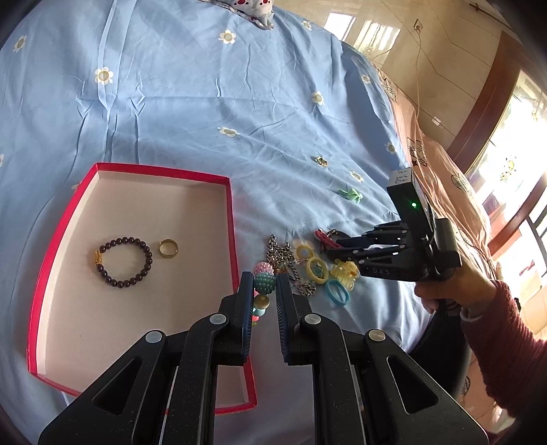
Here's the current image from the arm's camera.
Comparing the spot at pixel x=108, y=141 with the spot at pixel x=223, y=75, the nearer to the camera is the spot at pixel x=108, y=141.
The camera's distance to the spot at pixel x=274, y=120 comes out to 0.500 m.
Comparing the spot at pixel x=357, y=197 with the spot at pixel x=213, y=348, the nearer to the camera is the spot at pixel x=213, y=348.
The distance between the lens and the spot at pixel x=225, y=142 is 0.393 m.
